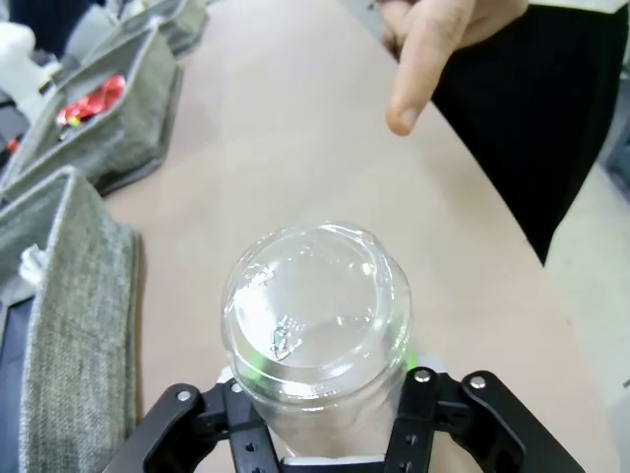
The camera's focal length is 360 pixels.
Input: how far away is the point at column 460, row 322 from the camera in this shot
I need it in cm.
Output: 18.5 cm
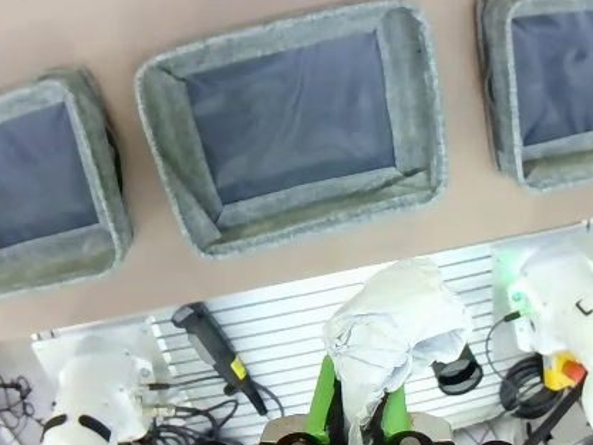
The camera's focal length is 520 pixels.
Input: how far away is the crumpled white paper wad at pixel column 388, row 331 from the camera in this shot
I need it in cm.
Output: 12.8 cm
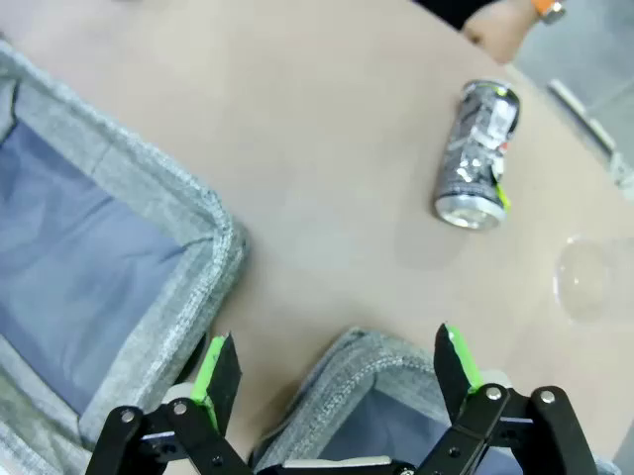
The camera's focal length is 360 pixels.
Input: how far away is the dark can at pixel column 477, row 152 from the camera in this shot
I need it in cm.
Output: 23.3 cm
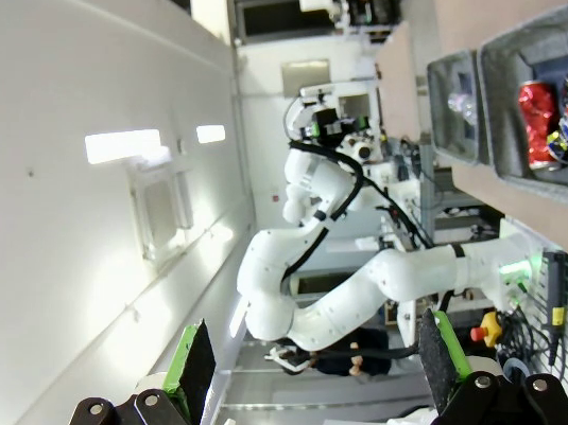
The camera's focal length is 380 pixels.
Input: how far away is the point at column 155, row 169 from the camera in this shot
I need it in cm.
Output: 313.7 cm
